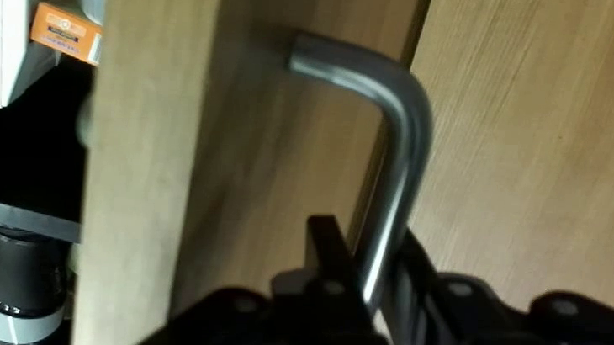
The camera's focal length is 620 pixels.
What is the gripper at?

The gripper's black fingers are around the lower part of a metal door handle.

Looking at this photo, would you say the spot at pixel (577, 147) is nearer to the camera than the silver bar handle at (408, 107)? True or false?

False.

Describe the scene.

A close-up shows light wooden cabinet doors, one with a curved metal handle and its edge standing away from a dark interior. Black gripper fingers are at the bottom of the view, around the handle. Several items, including a small orange box and a dark cylindrical object, are visible on the left.

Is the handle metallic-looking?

Yes, the handle has a shiny metallic look.

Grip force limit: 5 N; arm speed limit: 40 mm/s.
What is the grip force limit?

The grip force limit is 5 N.

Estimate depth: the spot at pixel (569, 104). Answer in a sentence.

Along the camera's viewing axis, the spot at pixel (569, 104) is 53.3 centimetres out.

